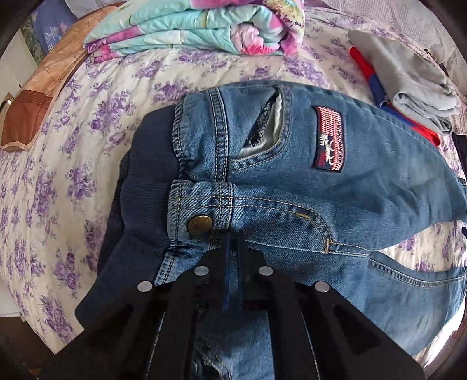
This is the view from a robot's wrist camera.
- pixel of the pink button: No pink button in this image.
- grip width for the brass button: 1.6cm.
